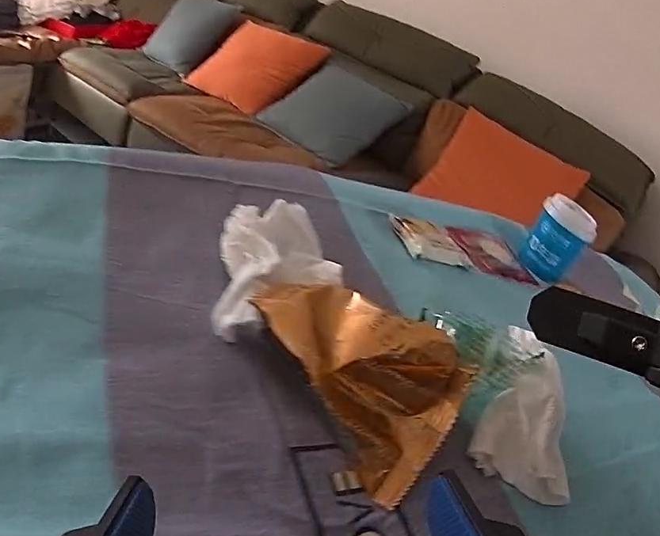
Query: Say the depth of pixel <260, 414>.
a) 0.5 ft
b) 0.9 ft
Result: a)
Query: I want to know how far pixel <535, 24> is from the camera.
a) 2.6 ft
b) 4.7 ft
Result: b)
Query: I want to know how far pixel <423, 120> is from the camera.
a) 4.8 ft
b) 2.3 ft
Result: a)
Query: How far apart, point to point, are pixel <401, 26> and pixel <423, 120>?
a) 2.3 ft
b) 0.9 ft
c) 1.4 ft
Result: c)
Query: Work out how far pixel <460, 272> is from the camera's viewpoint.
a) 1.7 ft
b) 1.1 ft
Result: b)
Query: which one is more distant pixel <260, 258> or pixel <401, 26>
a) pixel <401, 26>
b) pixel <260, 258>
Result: a)
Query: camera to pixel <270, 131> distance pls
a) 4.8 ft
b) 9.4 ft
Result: a)
